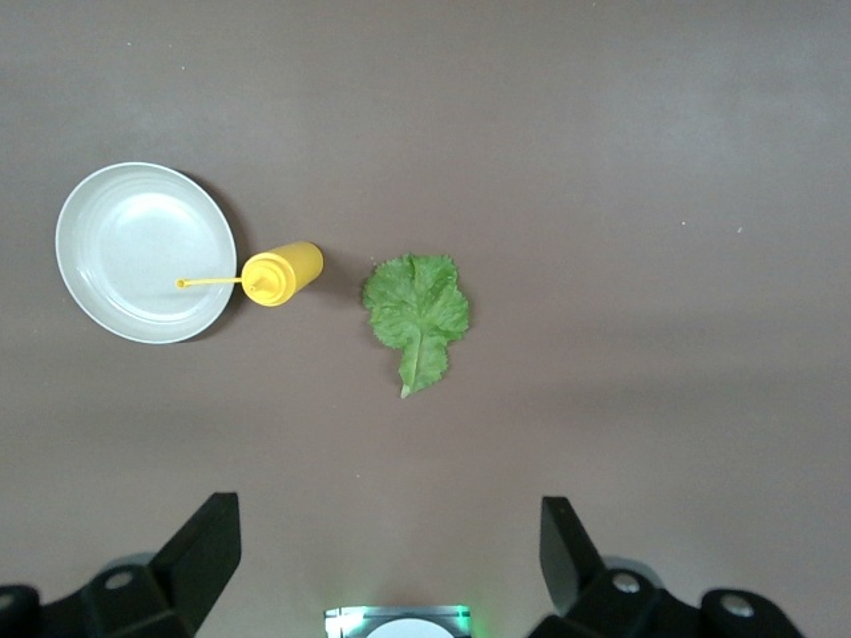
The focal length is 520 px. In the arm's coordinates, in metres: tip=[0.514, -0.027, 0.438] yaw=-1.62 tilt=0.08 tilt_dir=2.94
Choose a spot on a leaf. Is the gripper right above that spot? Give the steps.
Leaf: pixel (415, 302)
Going straight down, the gripper lands at: (419, 301)
Gap right in the image ~ -0.005 m
Gap up in the image ~ -0.001 m
Image right, in the arm's axes = (cos(yaw), sin(yaw)) = (cos(-1.62), sin(-1.62)) = (-0.049, -0.999)
Image up, in the arm's axes = (-sin(yaw), cos(yaw)) = (0.999, -0.049)
Move = gap right * image right + gap up * image up = -0.005 * (-0.049, -0.999) + (-0.001) * (0.999, -0.049) = (-0.001, 0.005) m
Target = tip + move = (0.514, -0.027) + (-0.001, 0.005) = (0.513, -0.022) m
Length of the move = sqrt((-0.001)**2 + 0.005**2) = 0.005 m
Lined up (within 0.02 m)? 0.005 < 0.02, so yes
